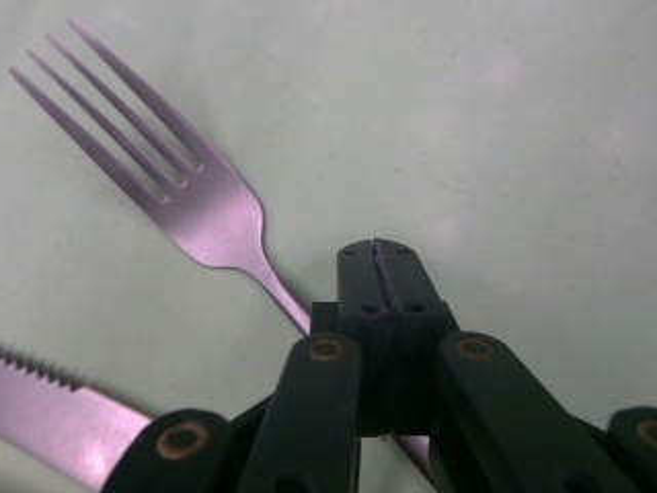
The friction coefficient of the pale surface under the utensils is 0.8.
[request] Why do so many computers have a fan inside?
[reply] The fan moves air to carry heat away from parts such as the processor.
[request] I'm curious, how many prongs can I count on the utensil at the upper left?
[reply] It has four prongs.
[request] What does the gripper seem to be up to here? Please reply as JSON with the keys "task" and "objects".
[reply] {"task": "reaching toward or handling cutlery", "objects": ["fork", "knife"]}
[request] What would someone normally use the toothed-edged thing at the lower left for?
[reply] It is normally used for cutting food.
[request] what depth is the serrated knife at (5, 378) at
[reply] 11.3 cm.
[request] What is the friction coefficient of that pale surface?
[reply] It is 0.8.
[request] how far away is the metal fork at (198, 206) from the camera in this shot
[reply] 11.5 cm.
